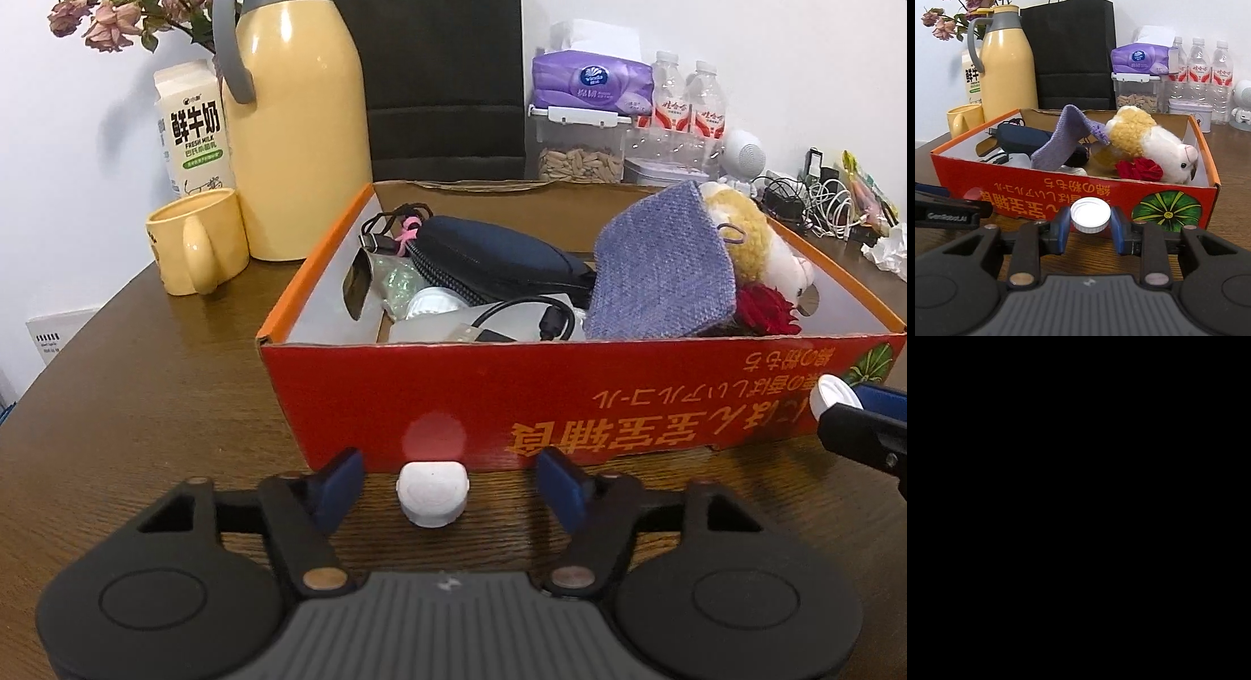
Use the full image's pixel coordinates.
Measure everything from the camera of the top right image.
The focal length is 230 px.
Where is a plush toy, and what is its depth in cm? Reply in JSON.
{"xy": [1151, 138], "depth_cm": 24.8}
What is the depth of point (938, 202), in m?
0.138
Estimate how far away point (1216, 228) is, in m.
0.209
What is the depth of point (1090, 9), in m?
0.463
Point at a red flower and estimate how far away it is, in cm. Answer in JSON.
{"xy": [1139, 169], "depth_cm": 23.4}
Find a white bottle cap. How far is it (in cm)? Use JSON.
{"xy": [1090, 214], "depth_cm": 14.5}
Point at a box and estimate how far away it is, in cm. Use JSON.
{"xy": [1090, 191], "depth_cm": 18.9}
